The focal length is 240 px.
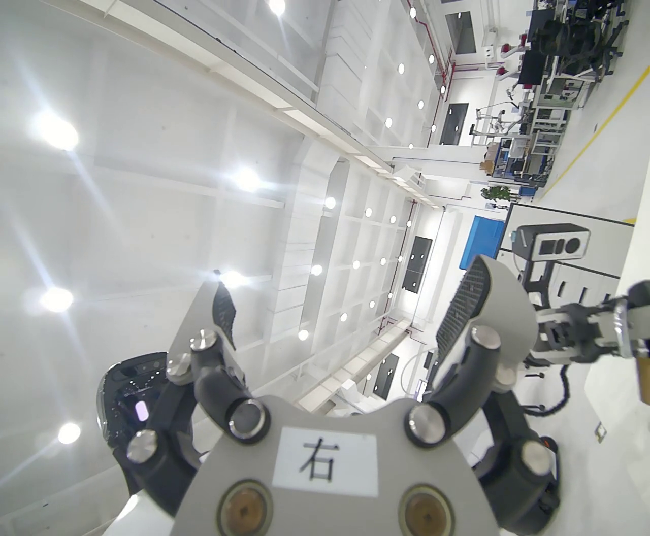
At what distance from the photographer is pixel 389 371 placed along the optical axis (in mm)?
7971

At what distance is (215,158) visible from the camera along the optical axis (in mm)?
3175

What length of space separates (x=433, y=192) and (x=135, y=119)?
297.76 inches

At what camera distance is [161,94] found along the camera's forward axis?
2514mm

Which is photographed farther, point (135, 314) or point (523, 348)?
point (135, 314)

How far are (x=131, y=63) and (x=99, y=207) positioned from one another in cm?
148.9

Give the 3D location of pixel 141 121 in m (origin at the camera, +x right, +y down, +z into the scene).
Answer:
(-2.038, -1.404, 2.424)

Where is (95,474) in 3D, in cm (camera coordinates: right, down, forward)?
(-334.1, 314.1, 281.9)

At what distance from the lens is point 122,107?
7.426 feet

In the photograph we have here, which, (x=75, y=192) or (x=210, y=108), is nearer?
(x=75, y=192)

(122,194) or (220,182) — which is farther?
(220,182)

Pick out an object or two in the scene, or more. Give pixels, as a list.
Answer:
- brass lock (643, 373)

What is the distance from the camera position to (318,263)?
5.589m

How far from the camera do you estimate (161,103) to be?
8.343 ft

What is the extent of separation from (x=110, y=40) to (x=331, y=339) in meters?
6.608

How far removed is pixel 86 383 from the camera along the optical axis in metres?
2.464

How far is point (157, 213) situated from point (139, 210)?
20.6 centimetres

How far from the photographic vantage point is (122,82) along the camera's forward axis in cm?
221.7
